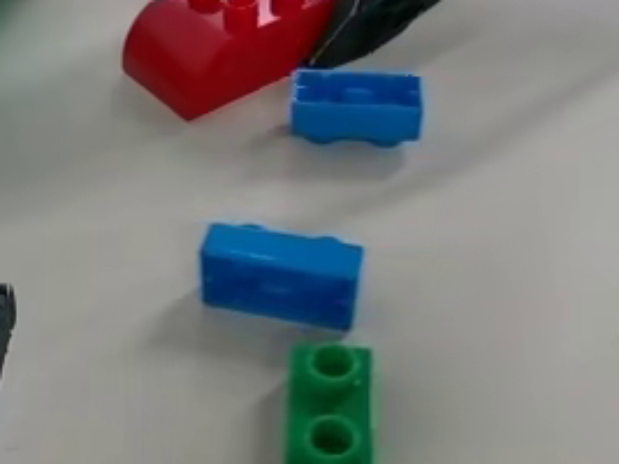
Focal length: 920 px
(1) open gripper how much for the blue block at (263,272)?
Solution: 1.7 centimeters
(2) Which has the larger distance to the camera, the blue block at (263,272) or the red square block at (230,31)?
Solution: the red square block
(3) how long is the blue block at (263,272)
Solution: 3.3 centimeters
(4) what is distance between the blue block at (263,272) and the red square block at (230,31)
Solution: 7.9 centimeters
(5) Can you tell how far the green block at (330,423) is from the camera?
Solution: 15.8 centimeters
